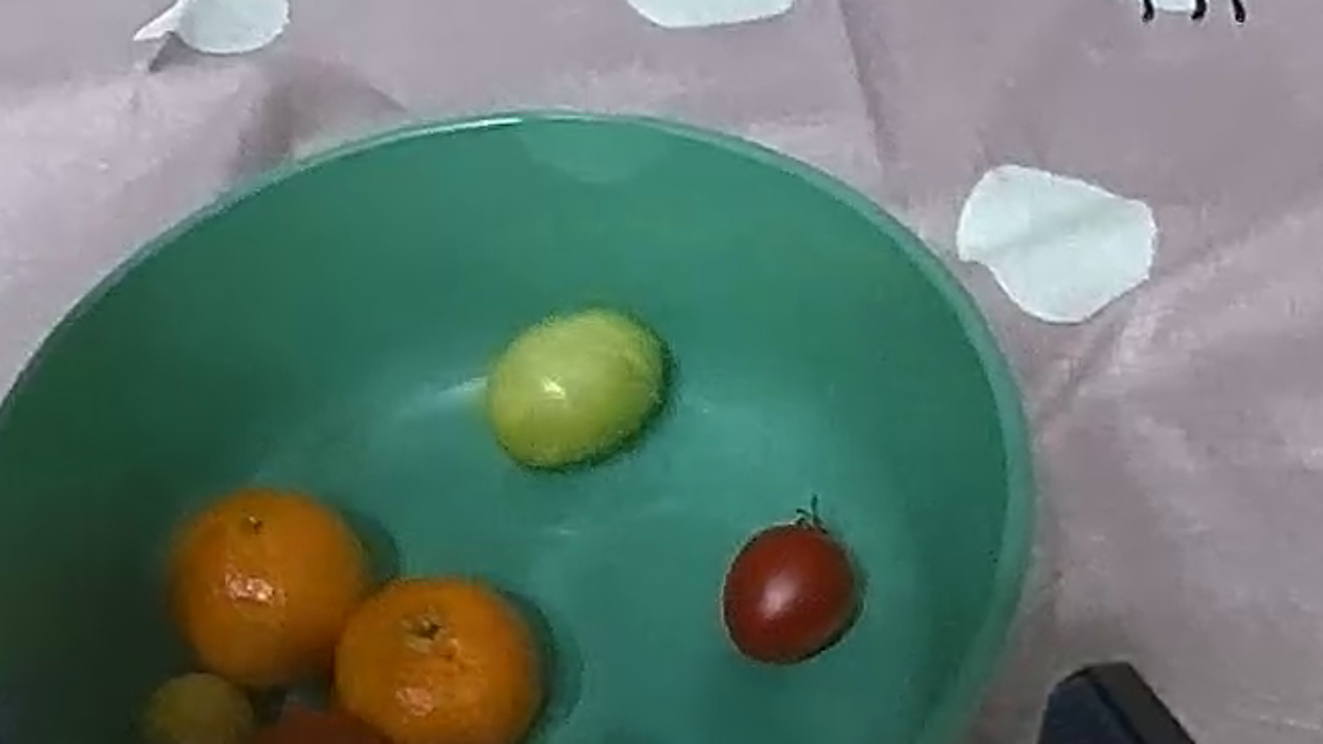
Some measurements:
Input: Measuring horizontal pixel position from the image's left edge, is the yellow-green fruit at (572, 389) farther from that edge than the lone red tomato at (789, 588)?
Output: no
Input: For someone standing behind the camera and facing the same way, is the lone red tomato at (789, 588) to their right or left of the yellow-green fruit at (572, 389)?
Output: right
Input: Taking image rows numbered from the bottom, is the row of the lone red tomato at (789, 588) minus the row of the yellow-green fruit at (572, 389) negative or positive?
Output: negative
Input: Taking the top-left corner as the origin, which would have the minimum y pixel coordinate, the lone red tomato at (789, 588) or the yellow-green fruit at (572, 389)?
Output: the yellow-green fruit
